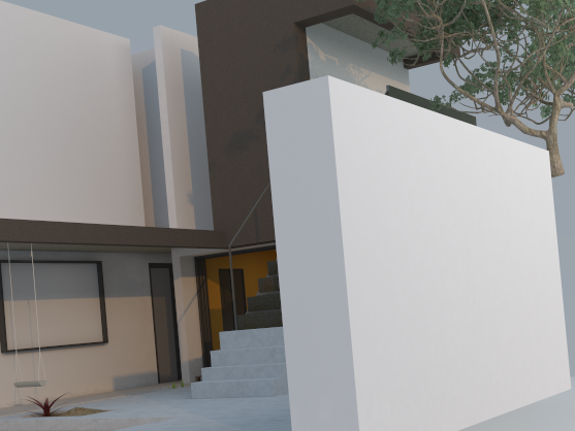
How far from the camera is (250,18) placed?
13.7 metres

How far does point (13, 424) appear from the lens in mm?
9471

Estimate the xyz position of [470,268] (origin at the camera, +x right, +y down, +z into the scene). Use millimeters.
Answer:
(1421, 414, 7062)

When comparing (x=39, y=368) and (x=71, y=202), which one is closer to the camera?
(x=39, y=368)

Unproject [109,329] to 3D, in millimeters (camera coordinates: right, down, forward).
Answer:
(-2791, 1794, 14260)

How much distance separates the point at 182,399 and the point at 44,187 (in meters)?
4.79

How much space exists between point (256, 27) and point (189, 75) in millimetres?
2293

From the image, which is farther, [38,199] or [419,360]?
[38,199]

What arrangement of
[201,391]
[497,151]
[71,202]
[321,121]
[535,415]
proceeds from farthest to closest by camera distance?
[71,202] > [535,415] > [201,391] > [497,151] > [321,121]

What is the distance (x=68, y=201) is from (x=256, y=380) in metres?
5.51

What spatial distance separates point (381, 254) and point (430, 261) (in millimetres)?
745

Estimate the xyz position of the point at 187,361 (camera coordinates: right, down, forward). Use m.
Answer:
(-1.60, 2.33, 14.45)

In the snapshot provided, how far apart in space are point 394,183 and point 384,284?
73cm

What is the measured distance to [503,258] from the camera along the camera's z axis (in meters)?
7.68

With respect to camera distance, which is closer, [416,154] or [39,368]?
[416,154]

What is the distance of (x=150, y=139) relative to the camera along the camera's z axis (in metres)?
16.2

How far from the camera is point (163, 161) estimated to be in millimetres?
16002

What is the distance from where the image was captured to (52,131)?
1389cm

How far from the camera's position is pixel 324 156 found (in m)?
5.58

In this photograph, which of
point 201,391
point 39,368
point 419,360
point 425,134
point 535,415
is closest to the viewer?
point 419,360

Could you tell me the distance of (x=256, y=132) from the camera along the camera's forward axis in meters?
13.5

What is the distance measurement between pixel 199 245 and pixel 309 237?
7.82m

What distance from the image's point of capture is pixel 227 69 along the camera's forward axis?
45.5 ft
